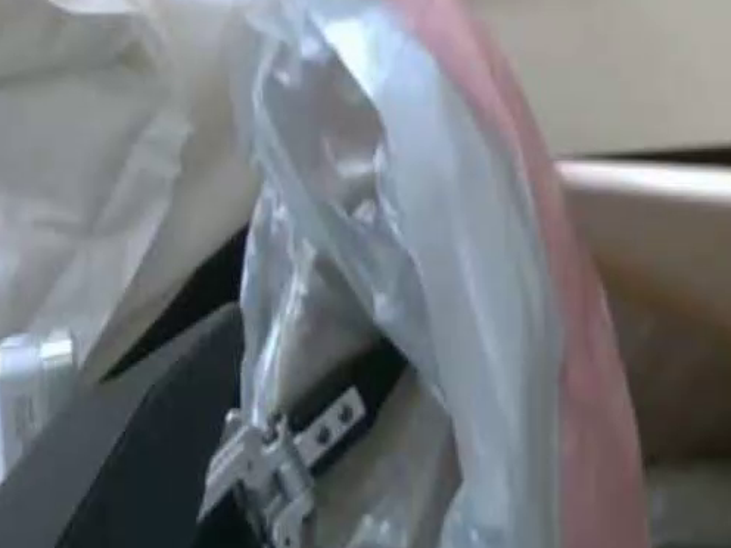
depth to the surface at (x=15, y=301) (centimeters): 49.7
the surface at (x=248, y=445) z-depth (centimeters): 25.5
camera range to the surface at (x=118, y=270) (centimeters): 53.3
measured distance the surface at (x=15, y=301) to the surface at (x=43, y=282) (centimeters): 1.9
line length the surface at (x=248, y=445) to the surface at (x=3, y=227) (centimeters): 31.3
less depth (the surface at (x=139, y=339) vs the surface at (x=0, y=120)): surface at (x=0, y=120)
